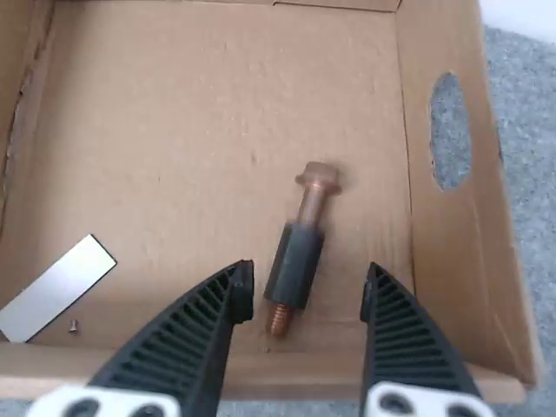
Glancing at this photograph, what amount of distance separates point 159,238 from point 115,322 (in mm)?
39

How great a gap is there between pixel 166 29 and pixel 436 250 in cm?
17.1

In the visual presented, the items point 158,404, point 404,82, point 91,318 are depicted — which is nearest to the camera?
point 158,404

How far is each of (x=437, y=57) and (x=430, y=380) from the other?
0.431 feet

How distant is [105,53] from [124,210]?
0.084 m

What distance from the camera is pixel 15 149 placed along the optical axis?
18.2cm

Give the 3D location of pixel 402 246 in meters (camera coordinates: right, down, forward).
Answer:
(0.054, 0.017, 0.181)

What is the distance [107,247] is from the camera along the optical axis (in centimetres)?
17.3

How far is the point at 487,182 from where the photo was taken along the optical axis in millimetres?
127

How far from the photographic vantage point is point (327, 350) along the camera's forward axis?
168 mm

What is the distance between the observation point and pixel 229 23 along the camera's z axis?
20.8 cm

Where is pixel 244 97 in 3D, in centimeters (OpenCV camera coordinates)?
(-2.1, -5.6, 19.7)

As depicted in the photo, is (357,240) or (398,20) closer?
(357,240)

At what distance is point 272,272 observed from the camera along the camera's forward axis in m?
0.167

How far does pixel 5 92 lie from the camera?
178 mm

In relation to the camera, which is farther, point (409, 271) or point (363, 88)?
point (363, 88)

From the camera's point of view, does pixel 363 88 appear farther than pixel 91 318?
Yes

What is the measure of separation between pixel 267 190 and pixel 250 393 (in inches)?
4.02

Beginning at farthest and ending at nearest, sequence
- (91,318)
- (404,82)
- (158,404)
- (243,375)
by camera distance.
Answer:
(404,82) > (91,318) > (243,375) > (158,404)

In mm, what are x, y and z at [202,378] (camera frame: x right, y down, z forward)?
(-18, 36, 83)

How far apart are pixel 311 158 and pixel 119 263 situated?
0.328 ft

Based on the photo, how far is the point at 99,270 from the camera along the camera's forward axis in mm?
169

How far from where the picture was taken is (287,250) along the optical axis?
163 millimetres
